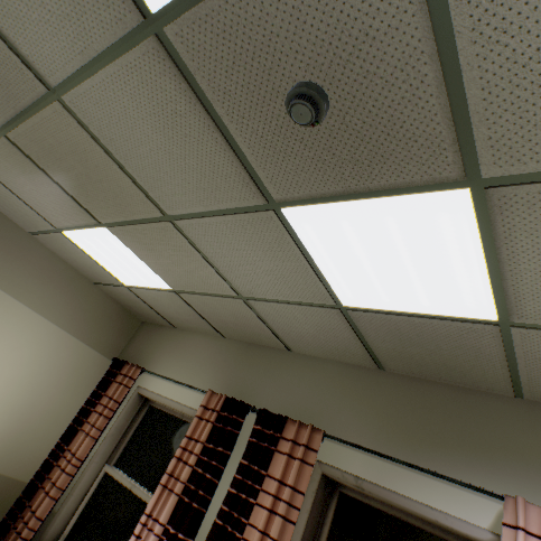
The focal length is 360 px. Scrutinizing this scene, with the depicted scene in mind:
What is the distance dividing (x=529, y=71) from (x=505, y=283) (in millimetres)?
1044

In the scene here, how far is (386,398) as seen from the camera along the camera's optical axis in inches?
120

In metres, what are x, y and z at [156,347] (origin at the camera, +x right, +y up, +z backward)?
(-1.58, -1.05, -5.10)

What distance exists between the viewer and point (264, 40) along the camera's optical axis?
1.24 metres

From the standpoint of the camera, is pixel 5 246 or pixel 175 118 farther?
pixel 5 246

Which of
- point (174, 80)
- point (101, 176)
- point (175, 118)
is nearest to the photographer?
point (174, 80)

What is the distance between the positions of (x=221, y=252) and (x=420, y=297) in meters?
1.42

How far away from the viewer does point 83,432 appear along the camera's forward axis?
4.52 metres

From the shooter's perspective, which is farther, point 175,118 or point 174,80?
point 175,118

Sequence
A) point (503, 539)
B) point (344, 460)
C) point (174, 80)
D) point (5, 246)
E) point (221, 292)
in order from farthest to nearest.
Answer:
point (5, 246)
point (221, 292)
point (344, 460)
point (503, 539)
point (174, 80)

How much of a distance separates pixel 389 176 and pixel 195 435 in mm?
3214

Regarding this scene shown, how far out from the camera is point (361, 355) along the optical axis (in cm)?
314

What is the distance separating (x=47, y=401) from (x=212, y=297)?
2.91 metres

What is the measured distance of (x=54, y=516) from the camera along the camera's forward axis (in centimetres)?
406

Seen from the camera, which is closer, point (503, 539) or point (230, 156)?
point (230, 156)

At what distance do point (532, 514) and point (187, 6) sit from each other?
3.07 metres

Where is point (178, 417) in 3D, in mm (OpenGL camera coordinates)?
(-1060, -1681, -4311)

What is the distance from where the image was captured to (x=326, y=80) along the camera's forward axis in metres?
1.26

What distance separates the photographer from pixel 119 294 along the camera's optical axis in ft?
16.3

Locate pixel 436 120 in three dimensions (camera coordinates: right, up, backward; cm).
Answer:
(58, 53, -121)

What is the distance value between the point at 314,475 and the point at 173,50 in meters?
3.04

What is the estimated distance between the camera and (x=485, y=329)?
2074 millimetres

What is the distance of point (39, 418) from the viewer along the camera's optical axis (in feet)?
15.4
